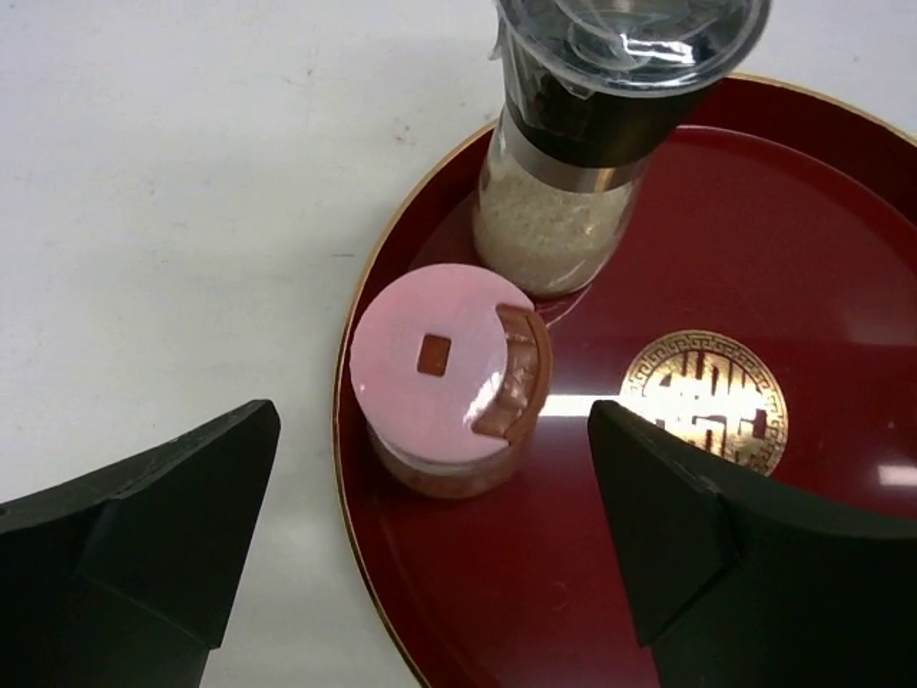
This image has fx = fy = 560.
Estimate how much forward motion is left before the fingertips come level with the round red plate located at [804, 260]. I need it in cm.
Around 11.1 centimeters
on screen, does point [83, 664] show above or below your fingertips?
Below
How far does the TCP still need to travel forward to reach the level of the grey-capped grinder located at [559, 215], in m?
Around 0.070 meters
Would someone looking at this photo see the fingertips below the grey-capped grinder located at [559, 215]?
Yes
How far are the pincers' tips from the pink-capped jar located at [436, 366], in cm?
Around 2.6 centimeters
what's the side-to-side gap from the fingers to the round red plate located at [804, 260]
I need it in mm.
168 millimeters to the right
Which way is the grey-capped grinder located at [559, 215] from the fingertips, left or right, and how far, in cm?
4.2 centimeters to the right
